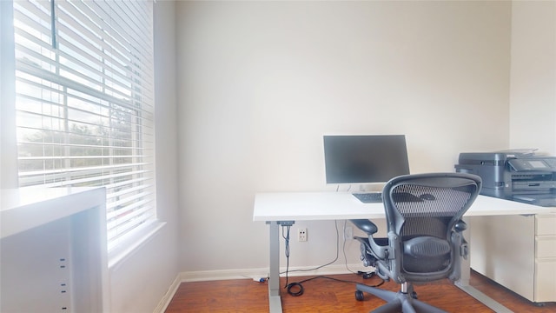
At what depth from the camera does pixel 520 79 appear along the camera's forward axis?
6.73 ft

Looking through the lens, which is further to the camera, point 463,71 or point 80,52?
point 463,71

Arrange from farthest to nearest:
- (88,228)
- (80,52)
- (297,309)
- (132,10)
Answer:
(297,309), (132,10), (80,52), (88,228)

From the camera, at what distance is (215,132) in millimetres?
1899

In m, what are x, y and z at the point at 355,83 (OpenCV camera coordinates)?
(0.72, -0.67, 1.99)

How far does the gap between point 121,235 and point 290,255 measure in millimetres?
1359

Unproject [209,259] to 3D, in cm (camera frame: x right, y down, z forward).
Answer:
(-61, 92, 193)

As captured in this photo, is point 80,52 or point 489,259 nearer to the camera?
point 80,52

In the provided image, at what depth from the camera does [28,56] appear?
2.26ft

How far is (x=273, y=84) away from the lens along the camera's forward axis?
1.93 meters

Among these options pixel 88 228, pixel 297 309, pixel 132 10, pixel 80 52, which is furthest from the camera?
pixel 297 309

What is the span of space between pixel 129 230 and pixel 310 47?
6.41ft

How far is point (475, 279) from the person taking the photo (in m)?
1.88

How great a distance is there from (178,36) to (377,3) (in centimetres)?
182

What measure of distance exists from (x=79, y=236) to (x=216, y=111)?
1.52m

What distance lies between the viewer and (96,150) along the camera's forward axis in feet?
3.29

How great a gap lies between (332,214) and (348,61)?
144 cm

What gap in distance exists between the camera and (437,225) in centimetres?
128

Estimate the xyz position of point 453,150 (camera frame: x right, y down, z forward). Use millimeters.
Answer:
(1697, -54, 2076)

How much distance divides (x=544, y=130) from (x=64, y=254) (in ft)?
10.4

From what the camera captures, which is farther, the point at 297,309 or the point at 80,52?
the point at 297,309

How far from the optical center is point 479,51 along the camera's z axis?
210 cm

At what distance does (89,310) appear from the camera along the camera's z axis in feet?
1.61
